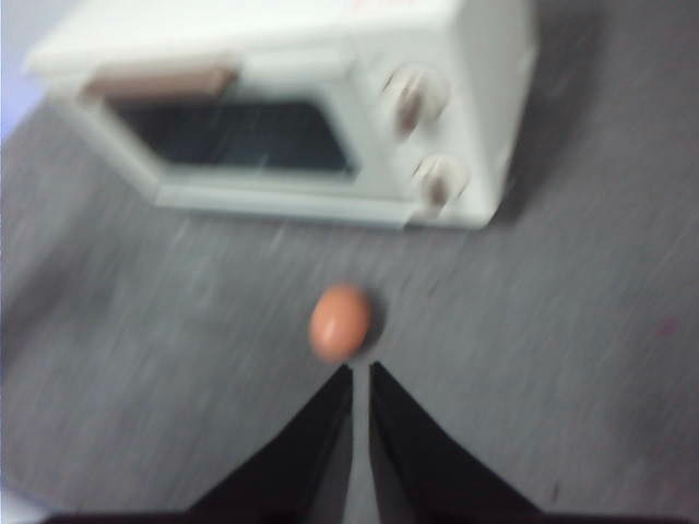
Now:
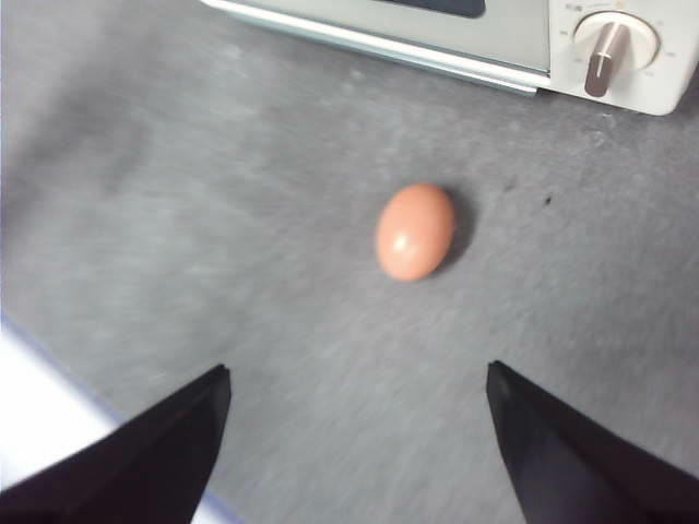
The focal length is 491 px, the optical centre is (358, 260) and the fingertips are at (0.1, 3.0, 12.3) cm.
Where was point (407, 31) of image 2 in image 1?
[309, 200]
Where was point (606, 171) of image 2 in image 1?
[467, 264]
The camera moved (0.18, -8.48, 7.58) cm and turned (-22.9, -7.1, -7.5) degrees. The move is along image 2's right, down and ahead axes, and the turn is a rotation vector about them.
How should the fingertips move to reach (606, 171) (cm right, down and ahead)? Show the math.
Match in image 1: (467, 264)
Lens distortion: small
With the camera's turn undone = (467, 264) rotated by (22.9, 7.1, 7.5) degrees = (557, 75)
Parallax in y = 75 − 171 = -96 px
Pixels from centre = 75 − 260 = -185 px
Depth = (focal length × move down − pixels from centre × move ahead) / parallax = (491 × (-8.48) − (-185) × 7.58) / (-96) = (-4163.68 − (-1402.3)) / (-96) = -2761.38 / (-96) = 28.8 cm
Right of the camera = (x − centre x) × depth / focal length = (606 − 358) × 28.8 / 491 = 14.5 cm
Down from the camera = (y − centre y) × depth / focal length = (171 − 260) × 28.8 / 491 = -5.2 cm
From the fingertips = (right, down, depth) − fingertips = (14.5, -5.2, 28.8) − (0.1, 3.0, 12.3) = (14.4, -8.2, 16.5) cm
Between the fingers? no
